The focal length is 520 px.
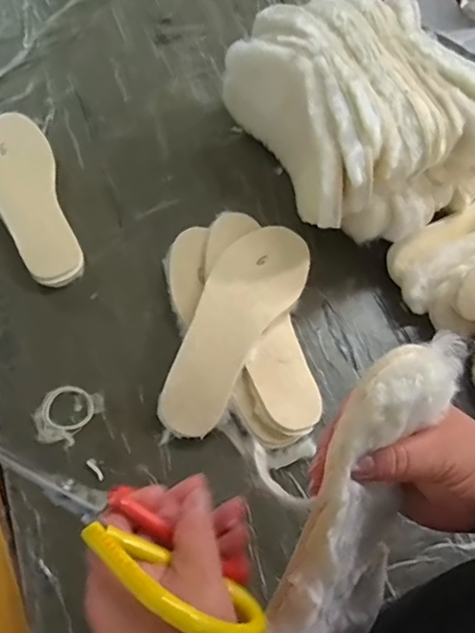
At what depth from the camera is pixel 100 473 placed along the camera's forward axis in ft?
1.716

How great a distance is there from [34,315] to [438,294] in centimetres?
45.5

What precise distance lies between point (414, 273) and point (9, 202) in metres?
0.492

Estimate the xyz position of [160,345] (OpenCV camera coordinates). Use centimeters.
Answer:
(-8.8, 3.4, 58.7)

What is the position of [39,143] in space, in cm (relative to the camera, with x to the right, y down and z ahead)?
(-26.3, -22.9, 68.6)

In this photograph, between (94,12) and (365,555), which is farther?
(94,12)

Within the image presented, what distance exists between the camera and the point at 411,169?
513 millimetres

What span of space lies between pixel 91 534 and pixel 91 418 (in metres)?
0.312

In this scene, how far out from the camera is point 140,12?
2.674ft

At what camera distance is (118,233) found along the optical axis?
2.118ft

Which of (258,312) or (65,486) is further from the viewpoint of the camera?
(258,312)

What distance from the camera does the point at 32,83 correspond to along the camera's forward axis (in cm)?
75.5

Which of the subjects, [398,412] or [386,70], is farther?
[386,70]

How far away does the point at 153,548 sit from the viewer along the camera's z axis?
262 millimetres

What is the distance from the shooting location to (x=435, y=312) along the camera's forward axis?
22.68 inches

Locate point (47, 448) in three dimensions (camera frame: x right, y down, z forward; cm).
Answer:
(-19.7, 13.6, 52.9)

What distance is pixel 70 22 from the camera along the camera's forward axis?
798 mm

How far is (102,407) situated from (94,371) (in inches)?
1.79

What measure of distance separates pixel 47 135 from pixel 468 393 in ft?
2.070

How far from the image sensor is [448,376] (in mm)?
270

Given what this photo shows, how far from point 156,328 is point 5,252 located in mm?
205

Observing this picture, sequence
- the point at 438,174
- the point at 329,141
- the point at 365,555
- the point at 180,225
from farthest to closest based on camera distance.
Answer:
the point at 180,225 > the point at 438,174 > the point at 329,141 > the point at 365,555

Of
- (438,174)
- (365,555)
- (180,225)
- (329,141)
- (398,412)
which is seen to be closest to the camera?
(398,412)
